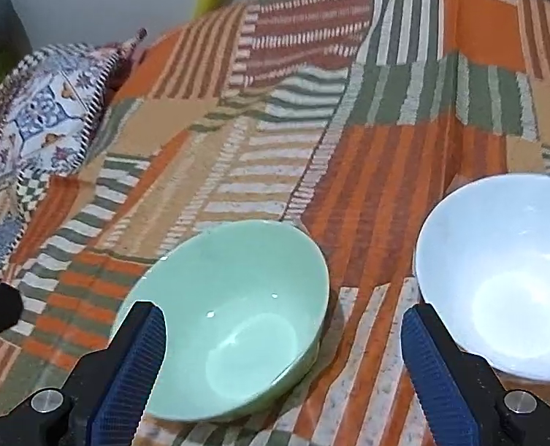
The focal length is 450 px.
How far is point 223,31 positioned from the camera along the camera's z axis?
661 millimetres

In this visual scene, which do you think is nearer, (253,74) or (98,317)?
(98,317)

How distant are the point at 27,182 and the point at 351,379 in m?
0.57

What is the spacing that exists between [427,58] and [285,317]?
0.35 metres

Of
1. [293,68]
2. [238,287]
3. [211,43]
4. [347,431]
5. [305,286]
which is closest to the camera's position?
[347,431]

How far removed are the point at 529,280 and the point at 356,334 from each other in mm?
119

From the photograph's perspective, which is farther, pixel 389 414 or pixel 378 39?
pixel 378 39

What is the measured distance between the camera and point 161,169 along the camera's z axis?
1.577 ft

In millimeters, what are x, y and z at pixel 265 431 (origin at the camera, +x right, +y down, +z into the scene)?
(-5, 113, 227)

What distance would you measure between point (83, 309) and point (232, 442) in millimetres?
191

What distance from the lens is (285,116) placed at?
0.47 meters

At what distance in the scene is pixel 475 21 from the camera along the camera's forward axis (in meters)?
0.50

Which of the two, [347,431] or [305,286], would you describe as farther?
[305,286]

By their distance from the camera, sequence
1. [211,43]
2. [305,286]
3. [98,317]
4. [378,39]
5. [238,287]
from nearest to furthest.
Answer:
[305,286] → [238,287] → [98,317] → [378,39] → [211,43]

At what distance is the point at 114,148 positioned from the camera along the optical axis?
56.1 cm

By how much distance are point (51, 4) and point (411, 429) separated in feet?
5.50

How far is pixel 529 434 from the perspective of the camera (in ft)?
0.22

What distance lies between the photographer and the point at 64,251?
41.7cm

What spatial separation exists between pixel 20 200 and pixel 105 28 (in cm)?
108.7

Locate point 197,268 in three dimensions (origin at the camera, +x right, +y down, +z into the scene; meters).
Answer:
(-0.054, 0.032, 0.312)

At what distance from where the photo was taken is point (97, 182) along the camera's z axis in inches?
21.15

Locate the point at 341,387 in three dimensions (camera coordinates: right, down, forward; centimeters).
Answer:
(3.5, 8.9, 23.0)

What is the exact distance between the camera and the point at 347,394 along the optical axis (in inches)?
8.93
